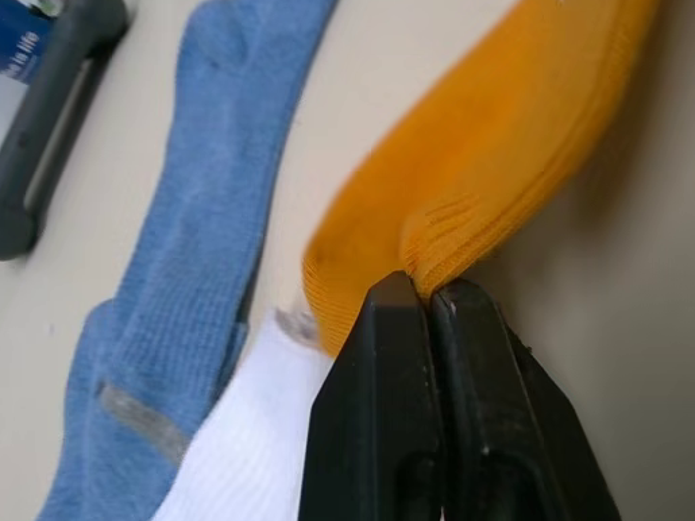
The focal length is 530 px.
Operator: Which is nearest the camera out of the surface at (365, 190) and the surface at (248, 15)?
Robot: surface at (365, 190)
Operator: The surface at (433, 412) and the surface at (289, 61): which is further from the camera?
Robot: surface at (289, 61)
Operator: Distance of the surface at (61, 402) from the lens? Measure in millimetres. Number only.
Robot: 272
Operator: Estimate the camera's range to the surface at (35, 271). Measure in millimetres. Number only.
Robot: 397
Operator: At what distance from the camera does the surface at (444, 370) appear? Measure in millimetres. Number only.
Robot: 70
